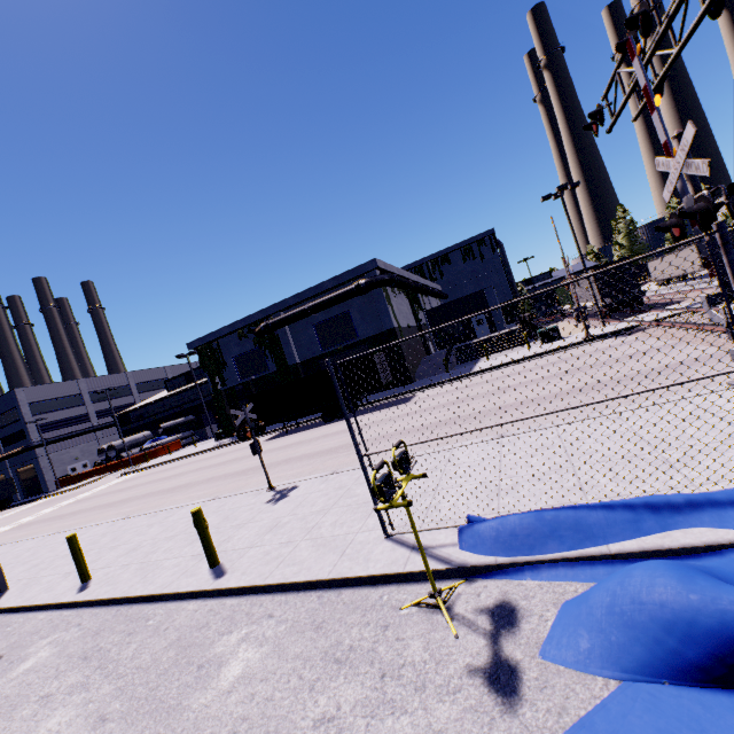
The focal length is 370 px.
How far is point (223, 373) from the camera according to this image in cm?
3806

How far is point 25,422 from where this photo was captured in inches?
1938

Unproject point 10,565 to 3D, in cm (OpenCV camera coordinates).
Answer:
(-1283, 717, 1323)

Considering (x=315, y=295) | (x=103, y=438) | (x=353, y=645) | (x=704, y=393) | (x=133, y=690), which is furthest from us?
(x=103, y=438)

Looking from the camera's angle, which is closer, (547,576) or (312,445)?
(547,576)

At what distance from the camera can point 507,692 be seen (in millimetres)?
3088

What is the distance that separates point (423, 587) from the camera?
15.6 feet

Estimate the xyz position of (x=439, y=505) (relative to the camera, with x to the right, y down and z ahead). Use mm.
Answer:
(1315, 2496, 6629)

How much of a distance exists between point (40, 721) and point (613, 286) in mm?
32710

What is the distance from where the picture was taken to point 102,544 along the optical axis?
39.2ft

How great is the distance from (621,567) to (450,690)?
87.8 inches

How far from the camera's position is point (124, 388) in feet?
212

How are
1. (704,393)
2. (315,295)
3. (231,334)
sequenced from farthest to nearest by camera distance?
1. (231,334)
2. (315,295)
3. (704,393)

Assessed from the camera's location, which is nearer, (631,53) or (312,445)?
(631,53)

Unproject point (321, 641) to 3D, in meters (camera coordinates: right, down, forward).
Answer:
(-0.54, 3.30, 4.41)

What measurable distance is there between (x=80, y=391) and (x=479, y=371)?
6282 centimetres

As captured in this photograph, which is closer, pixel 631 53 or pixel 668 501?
pixel 668 501

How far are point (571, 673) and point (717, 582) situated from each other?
1.36 m

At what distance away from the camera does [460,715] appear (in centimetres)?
303

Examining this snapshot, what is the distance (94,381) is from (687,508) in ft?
244

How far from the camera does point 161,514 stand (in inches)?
528

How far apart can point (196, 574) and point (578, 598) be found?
6.76 meters

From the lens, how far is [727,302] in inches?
165
